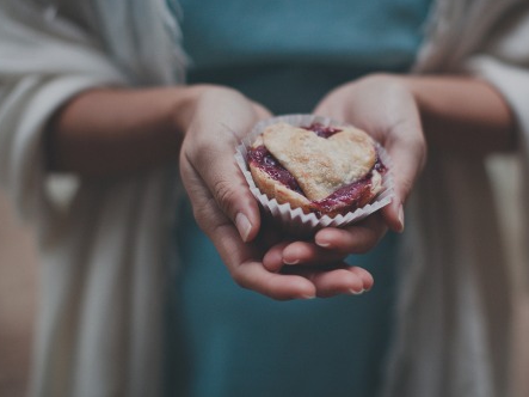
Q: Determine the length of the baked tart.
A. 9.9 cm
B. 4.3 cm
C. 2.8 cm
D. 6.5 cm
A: D.
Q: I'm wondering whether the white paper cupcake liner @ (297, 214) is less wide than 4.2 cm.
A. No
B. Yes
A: A.
